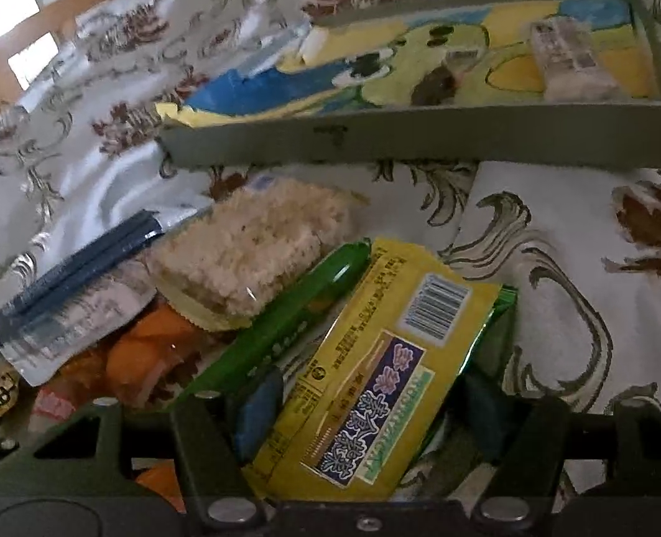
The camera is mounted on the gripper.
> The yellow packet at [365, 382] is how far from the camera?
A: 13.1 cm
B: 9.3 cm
A
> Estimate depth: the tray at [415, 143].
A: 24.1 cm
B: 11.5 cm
A
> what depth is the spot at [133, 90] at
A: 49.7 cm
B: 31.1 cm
A
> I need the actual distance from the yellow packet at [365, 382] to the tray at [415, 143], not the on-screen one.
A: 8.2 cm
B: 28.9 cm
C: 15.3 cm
C
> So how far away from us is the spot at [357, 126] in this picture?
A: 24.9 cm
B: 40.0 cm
A
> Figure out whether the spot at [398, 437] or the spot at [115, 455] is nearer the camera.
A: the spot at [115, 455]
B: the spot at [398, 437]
A
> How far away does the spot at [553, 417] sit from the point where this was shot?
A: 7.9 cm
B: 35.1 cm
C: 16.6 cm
A
